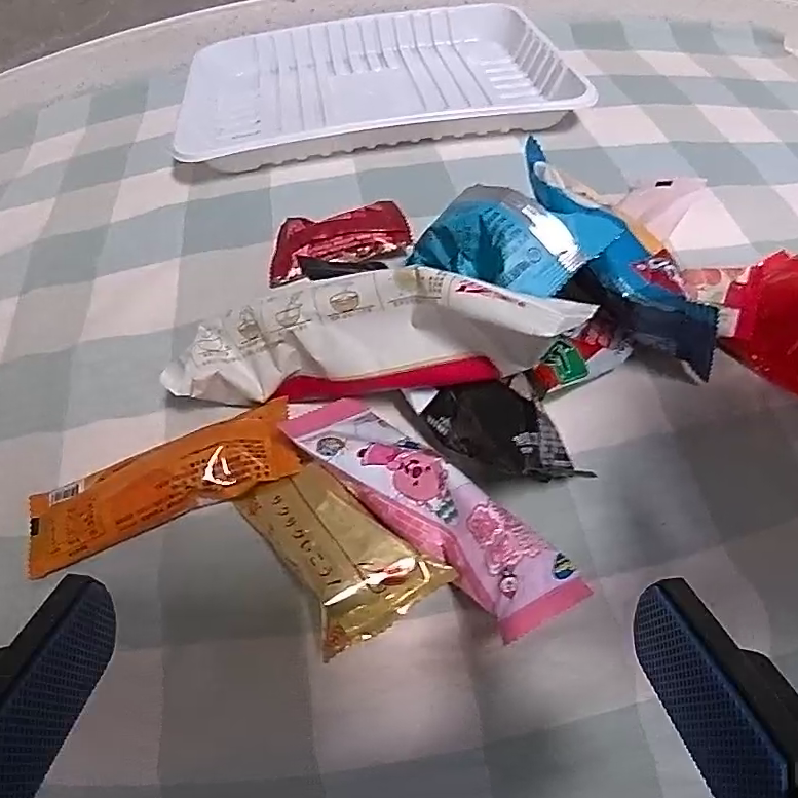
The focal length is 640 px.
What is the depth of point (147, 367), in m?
0.356
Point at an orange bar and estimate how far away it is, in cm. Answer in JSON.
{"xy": [162, 496], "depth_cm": 28.6}
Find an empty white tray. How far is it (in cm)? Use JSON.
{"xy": [373, 80], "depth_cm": 56.5}
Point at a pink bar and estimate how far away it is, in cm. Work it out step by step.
Location: (445, 522)
Edges: (407, 541), (467, 477)
Size in pixels = √((467 − 407)² + (541 − 477)²) = 88 px
Physical size ≈ 3.8 cm
Distance = focal length × physical size ÷ size in pixels = 640 × 3.8 ÷ 88 = 27.6 cm
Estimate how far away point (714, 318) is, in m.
0.280
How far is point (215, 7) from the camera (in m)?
0.563
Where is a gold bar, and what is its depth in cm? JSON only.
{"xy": [342, 563], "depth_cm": 25.5}
